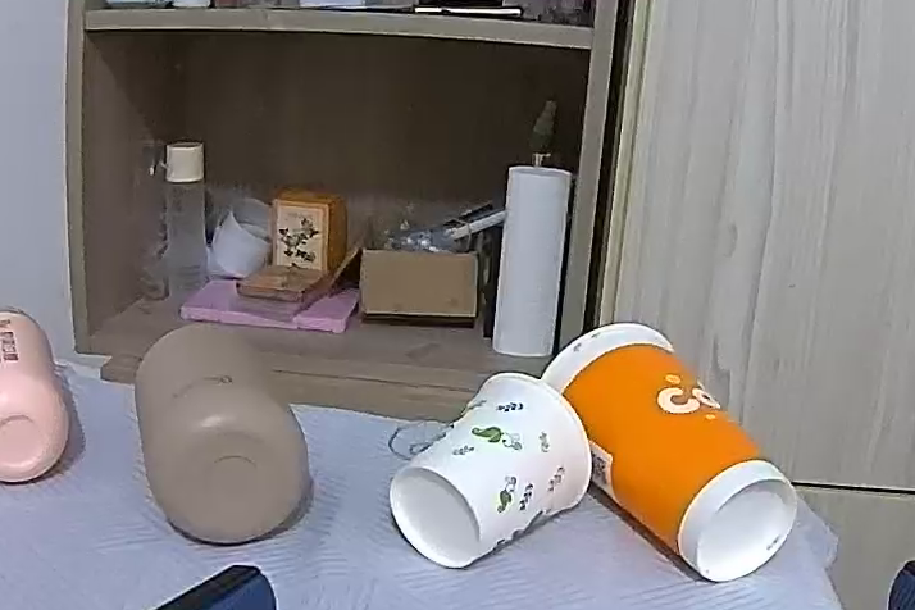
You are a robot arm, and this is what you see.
Query: What's your best estimate of how long the orange paper cup at column 673, row 460 is? Reply in plain English.
Result: It measures roughly 0.153 meters.
Query: Tell me if the orange paper cup at column 673, row 460 would slide into a 0.04 meters opening without touching the sides. Reply YES or NO.
Result: NO
Query: Distance of the orange paper cup at column 673, row 460 from the lens? Reply in plain English.
Result: Around 0.442 meters.
